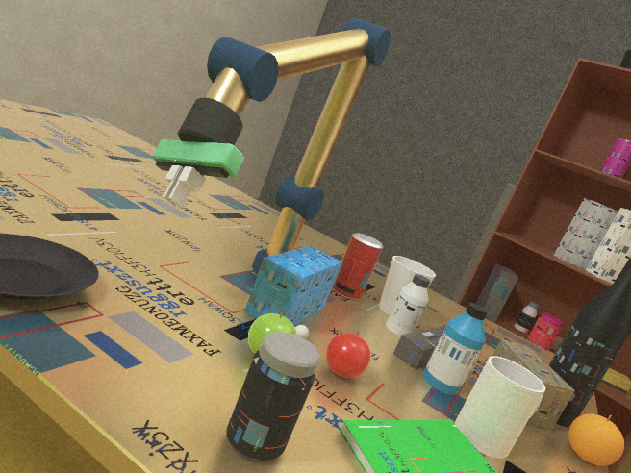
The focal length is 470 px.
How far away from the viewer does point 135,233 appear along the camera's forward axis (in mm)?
848

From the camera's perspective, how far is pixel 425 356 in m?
0.732

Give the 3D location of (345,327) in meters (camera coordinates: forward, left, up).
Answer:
(0.788, -0.052, -0.154)

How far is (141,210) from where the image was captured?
0.979 meters

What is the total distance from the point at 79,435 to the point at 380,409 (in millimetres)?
338

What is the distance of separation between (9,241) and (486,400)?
0.638 metres

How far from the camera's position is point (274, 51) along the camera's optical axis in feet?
2.057

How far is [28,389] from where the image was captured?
0.447m

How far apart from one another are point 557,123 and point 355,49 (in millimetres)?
1013

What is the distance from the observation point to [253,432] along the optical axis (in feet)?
1.364

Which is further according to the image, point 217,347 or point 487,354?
point 487,354

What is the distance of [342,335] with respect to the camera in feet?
2.058

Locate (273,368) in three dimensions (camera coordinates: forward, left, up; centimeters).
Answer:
(40.4, 3.6, -11.5)

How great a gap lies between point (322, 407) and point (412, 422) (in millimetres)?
112

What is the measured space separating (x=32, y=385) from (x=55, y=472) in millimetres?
876

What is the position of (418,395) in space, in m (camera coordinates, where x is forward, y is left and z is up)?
(0.653, -0.148, -0.227)

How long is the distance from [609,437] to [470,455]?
0.774 ft

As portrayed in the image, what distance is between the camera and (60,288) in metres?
0.580

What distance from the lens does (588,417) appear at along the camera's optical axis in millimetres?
645
